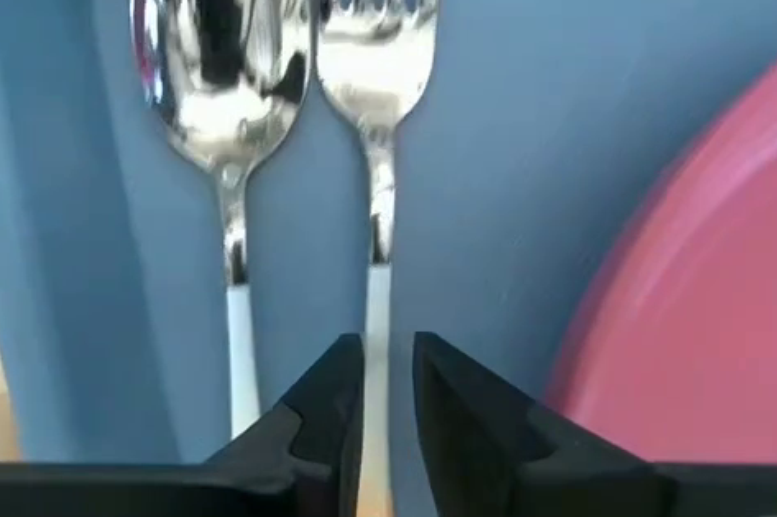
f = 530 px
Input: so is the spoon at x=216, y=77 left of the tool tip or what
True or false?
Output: True.
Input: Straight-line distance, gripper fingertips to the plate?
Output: Around 8.6 cm to the plate.
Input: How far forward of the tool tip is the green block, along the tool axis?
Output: I don't see any green block in this image.
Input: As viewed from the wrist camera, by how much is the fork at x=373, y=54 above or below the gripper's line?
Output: Moving 5.9 cm up aligns it.
